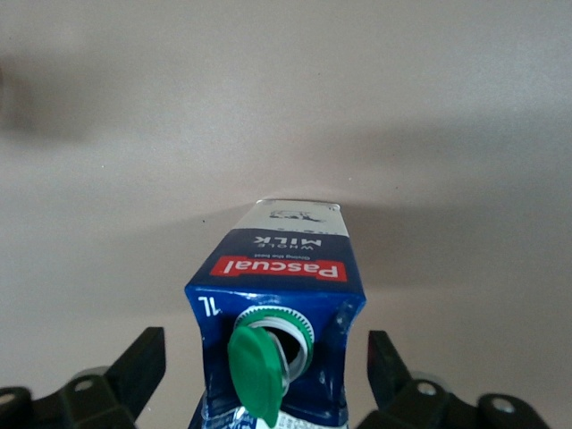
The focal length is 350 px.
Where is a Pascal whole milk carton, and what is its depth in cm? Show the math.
Pixel: (277, 303)
Edges: (194, 314), (357, 314)
Size in pixels = 357 - 194 = 163 px
Physical size ≈ 6.3 cm
Depth = focal length · physical size / size in pixels = 350 · 6.3 / 163 = 13.5 cm
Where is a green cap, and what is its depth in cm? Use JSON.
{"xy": [256, 374], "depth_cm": 11.6}
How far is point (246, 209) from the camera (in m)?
0.319
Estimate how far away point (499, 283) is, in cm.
31.9
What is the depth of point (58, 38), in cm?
29.5
